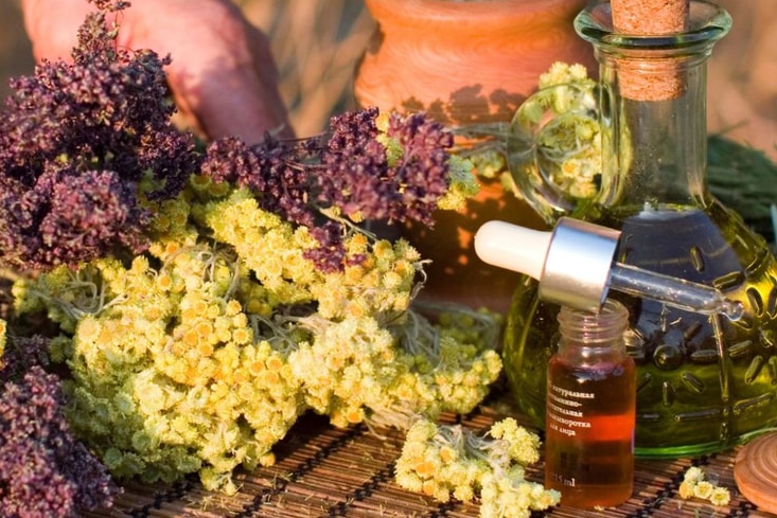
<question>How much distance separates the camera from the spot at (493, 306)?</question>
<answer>0.747 meters</answer>
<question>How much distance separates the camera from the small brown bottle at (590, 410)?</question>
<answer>0.618 meters</answer>
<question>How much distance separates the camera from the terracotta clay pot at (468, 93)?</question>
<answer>0.728 meters</answer>
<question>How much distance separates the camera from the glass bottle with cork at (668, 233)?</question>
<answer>0.649 meters</answer>
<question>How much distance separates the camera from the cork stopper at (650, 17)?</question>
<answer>0.628 meters</answer>
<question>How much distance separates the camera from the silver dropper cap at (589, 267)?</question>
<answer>0.598 meters</answer>
